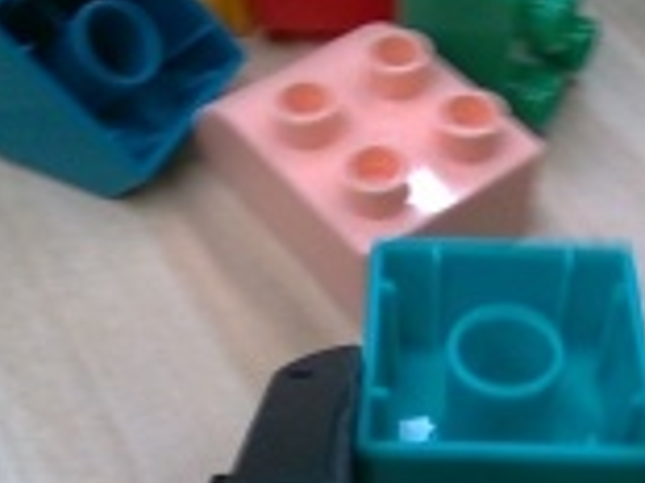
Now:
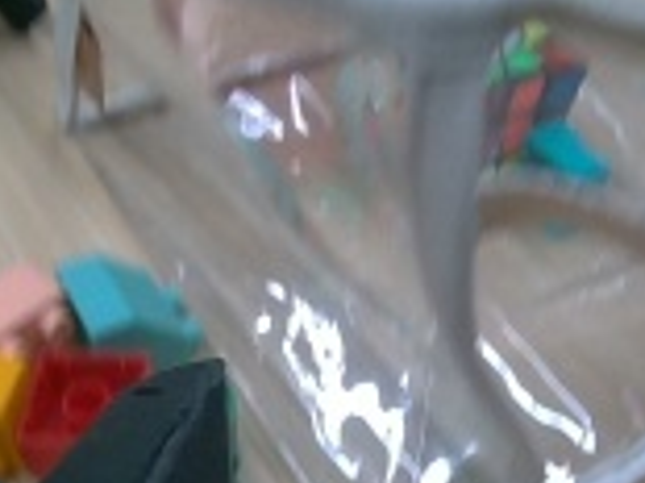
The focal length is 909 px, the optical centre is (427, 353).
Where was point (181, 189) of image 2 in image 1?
out of view
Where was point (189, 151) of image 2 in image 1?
out of view
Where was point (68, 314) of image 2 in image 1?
out of view
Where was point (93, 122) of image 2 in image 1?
out of view
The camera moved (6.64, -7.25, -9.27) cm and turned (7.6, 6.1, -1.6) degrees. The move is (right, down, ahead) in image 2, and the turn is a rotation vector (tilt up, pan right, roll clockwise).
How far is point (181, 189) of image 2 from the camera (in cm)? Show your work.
In image 1: out of view, so can't triangulate
Estimated depth ≈ 34.5 cm
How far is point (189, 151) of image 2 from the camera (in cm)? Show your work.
In image 1: out of view, so can't triangulate
Estimated depth ≈ 35.9 cm
